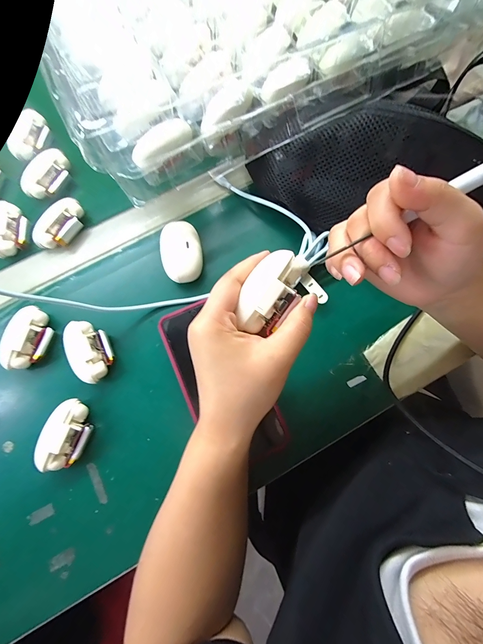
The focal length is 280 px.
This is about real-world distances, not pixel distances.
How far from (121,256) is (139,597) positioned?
312mm

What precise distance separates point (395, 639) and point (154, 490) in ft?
0.694

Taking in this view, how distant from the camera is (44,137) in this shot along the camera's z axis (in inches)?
13.99

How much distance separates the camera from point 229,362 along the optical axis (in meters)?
0.185

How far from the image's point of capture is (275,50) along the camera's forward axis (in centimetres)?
28.0

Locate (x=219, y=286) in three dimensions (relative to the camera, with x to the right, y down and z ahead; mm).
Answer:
(-15, -25, 199)

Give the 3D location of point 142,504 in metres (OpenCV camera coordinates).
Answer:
(-0.095, 0.175, 0.270)

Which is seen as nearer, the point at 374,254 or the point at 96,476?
the point at 374,254

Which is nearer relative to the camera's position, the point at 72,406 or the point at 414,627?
the point at 414,627

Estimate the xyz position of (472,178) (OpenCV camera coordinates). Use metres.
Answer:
(0.141, -0.088, 0.173)

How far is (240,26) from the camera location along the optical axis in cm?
29.2

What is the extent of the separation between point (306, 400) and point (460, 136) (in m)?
0.287

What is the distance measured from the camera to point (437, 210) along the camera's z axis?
0.530 ft

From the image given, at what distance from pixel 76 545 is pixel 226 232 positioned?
354 mm

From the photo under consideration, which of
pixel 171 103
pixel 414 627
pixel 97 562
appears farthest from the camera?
pixel 171 103

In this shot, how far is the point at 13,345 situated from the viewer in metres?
0.279

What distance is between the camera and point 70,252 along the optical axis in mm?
333

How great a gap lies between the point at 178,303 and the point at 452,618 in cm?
29.6

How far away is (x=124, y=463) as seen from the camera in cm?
27.9

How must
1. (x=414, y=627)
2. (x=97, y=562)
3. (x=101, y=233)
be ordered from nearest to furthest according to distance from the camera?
(x=414, y=627)
(x=97, y=562)
(x=101, y=233)

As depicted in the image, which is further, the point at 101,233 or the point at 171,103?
the point at 101,233

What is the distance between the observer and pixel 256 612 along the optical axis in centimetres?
83.5

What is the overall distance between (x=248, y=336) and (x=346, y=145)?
21.4 cm
